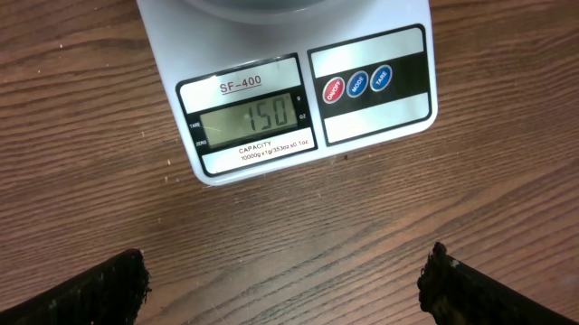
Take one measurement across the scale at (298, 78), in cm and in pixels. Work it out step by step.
Physical size ≈ 15.4 cm
Edge pixels: (166, 92), (436, 92)
Size in the image = 436 − 166 = 270 px
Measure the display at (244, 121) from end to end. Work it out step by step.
Physical size ≈ 5.1 cm
Edge pixels: (205, 132), (294, 109)
Size in the image = √((294 − 205)² + (132 − 109)²) = 92 px
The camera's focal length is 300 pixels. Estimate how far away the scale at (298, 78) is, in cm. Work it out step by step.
Distance = focal length × physical size ÷ size in the image = 300 × 15.4 ÷ 270 = 17.1 cm
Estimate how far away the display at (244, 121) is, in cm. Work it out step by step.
Distance = focal length × physical size ÷ size in the image = 300 × 5.1 ÷ 92 = 16.6 cm
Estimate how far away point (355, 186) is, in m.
0.198
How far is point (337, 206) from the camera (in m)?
0.199
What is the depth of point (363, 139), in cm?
17.8
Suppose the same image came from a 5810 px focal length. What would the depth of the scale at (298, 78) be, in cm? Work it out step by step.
Distance = focal length × physical size ÷ size in the image = 5810 × 15.4 ÷ 270 = 331.4 cm
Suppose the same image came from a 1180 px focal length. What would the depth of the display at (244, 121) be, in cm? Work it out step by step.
Distance = focal length × physical size ÷ size in the image = 1180 × 5.1 ÷ 92 = 65.4 cm
